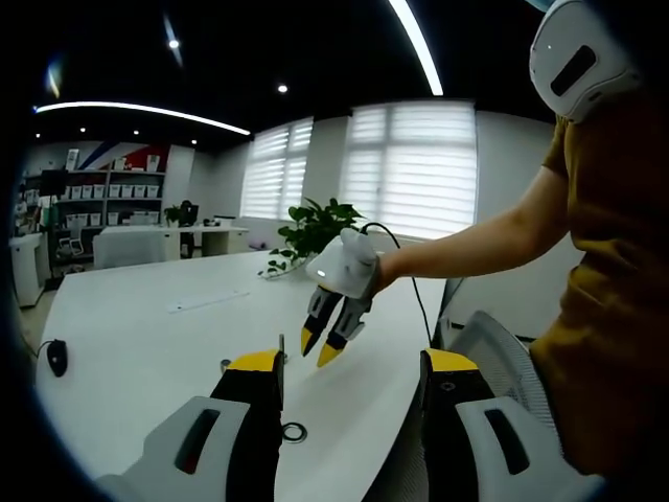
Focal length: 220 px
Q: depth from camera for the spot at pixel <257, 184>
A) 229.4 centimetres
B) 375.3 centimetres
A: B
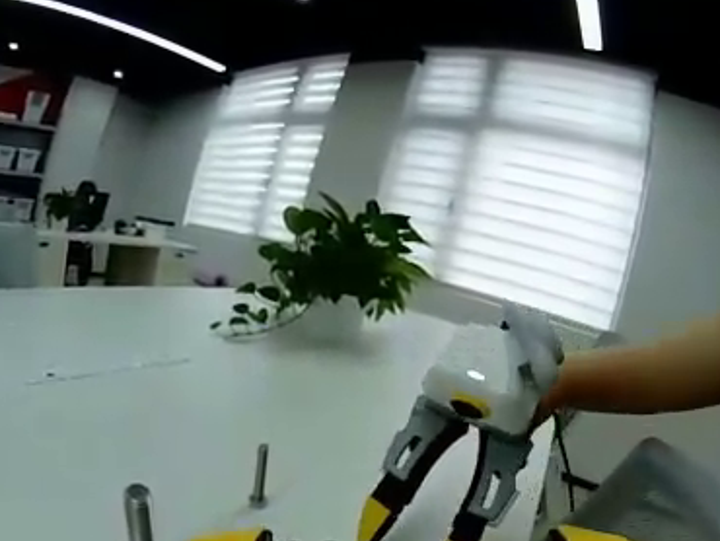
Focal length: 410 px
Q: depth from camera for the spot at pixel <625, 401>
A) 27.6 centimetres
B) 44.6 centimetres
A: A
